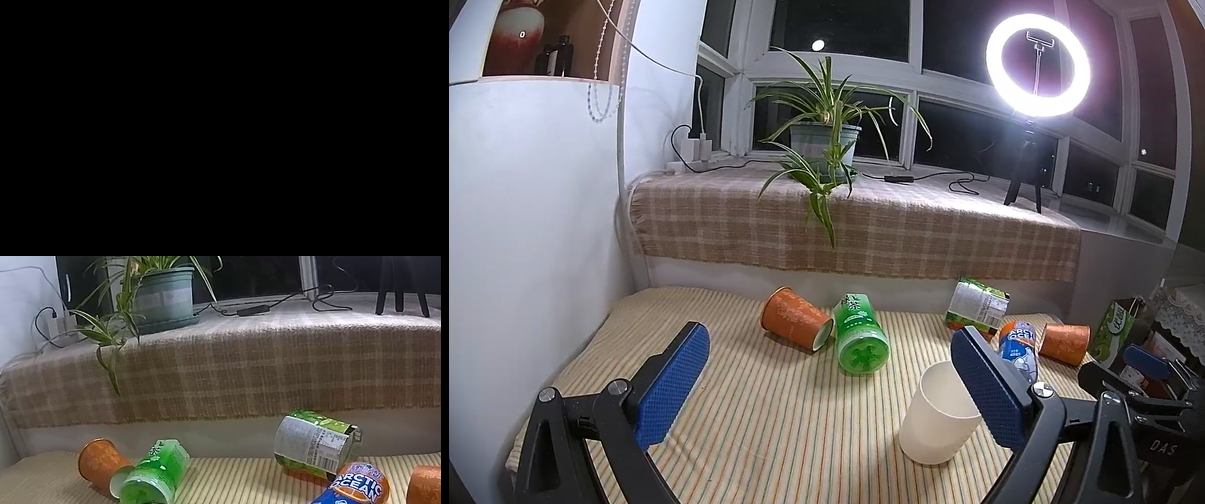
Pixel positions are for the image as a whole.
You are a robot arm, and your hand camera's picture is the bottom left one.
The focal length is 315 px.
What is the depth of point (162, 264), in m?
0.536
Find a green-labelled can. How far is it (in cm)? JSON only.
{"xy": [314, 444], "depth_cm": 37.2}
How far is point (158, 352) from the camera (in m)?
0.460
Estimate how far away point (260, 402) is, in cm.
46.5
